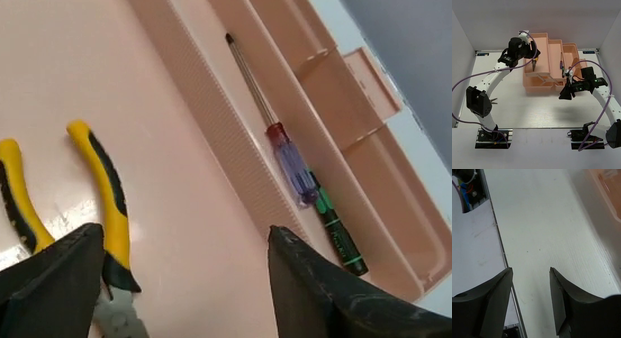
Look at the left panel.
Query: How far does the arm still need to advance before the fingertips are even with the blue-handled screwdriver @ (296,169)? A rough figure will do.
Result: 17 cm
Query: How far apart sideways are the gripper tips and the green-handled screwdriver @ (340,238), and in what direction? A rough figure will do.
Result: 12 cm right
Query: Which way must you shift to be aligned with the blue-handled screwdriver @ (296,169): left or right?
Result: Right
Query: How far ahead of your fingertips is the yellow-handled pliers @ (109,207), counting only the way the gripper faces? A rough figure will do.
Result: 6 cm
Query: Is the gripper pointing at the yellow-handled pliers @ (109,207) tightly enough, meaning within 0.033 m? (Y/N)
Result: N
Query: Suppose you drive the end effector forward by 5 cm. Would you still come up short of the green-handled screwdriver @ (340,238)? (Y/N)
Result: Y
